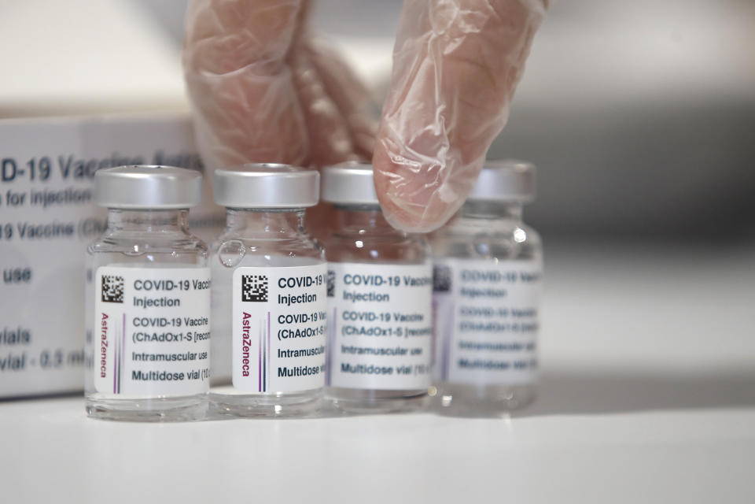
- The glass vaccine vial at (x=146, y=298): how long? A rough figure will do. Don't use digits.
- Five centimetres.
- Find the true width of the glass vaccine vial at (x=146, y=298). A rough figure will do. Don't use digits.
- Two centimetres.
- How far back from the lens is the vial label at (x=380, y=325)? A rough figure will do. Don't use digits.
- Twenty-seven centimetres.
